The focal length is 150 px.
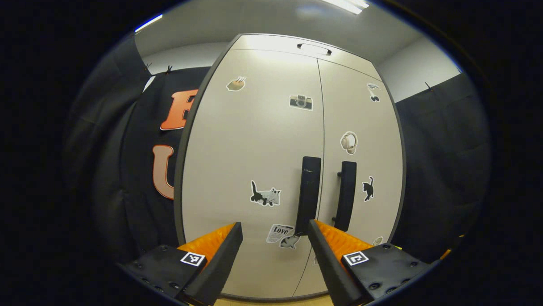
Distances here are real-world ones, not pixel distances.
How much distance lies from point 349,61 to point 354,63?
0.020 meters

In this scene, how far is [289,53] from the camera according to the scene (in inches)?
12.88

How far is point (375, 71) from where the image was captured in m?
0.344

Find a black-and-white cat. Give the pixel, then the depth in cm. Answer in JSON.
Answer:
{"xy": [265, 194], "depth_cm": 23.6}

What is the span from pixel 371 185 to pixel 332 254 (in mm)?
251

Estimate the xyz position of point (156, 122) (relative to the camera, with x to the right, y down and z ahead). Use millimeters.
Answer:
(-741, -232, 680)

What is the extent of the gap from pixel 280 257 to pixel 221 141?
0.916 feet

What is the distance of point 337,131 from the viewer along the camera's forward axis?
10.39 inches

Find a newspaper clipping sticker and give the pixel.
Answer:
(280,233)

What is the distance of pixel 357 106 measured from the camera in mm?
285

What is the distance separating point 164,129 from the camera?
0.685 meters

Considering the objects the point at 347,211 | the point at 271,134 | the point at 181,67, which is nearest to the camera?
the point at 347,211

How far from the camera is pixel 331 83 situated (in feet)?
0.953

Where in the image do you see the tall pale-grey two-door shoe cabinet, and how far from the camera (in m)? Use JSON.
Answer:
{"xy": [275, 151], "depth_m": 0.253}

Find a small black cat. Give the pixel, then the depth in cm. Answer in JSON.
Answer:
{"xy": [367, 188], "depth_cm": 24.6}

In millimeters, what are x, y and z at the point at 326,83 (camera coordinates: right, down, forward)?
(131, -191, 288)

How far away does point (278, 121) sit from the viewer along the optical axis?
0.265 metres

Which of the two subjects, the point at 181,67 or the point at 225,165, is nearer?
the point at 225,165

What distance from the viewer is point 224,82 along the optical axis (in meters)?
0.278

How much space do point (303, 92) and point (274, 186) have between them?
0.232 m

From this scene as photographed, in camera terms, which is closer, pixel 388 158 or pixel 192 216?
pixel 192 216
